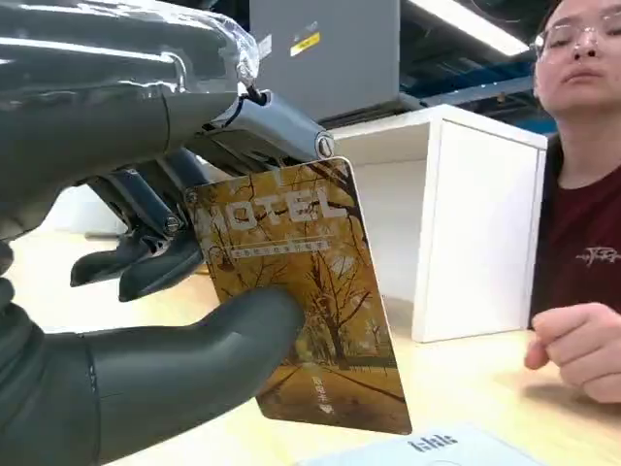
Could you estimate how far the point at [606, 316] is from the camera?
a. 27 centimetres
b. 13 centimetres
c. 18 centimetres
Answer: a. 27 centimetres
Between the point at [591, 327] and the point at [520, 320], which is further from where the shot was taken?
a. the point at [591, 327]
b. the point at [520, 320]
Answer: b. the point at [520, 320]
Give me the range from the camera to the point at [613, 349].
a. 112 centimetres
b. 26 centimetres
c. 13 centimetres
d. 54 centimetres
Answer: b. 26 centimetres
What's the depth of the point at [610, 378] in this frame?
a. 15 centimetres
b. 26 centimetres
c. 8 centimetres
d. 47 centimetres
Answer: b. 26 centimetres
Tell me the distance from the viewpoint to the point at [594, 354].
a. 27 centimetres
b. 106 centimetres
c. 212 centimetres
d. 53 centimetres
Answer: a. 27 centimetres
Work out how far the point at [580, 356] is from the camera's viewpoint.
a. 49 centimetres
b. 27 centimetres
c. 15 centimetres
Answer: b. 27 centimetres
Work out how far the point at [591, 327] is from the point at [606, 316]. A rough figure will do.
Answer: 1 centimetre.
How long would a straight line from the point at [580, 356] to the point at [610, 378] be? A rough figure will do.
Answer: 2 centimetres.
